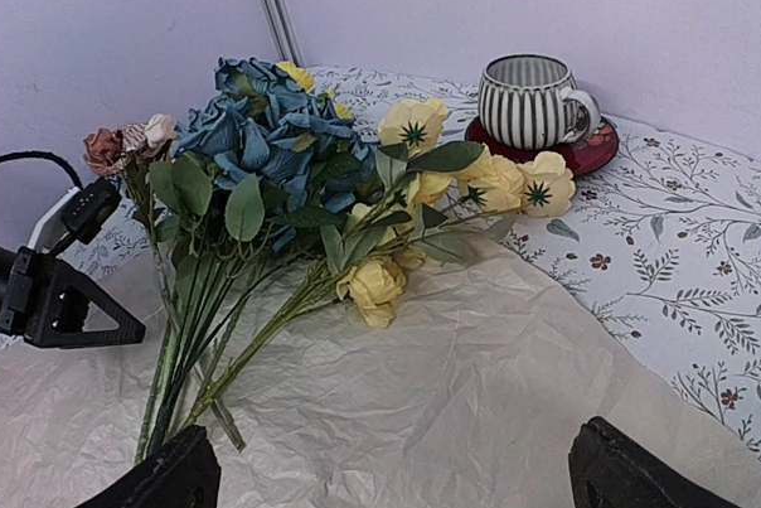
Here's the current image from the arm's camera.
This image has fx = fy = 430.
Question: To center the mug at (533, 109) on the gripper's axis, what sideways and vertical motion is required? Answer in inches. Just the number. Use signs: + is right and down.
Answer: (5.1, -1.4)

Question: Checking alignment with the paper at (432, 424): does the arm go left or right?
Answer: right

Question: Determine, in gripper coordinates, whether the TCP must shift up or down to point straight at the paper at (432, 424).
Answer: down

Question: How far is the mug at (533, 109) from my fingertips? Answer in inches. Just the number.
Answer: 13.2

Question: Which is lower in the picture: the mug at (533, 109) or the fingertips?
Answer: the fingertips

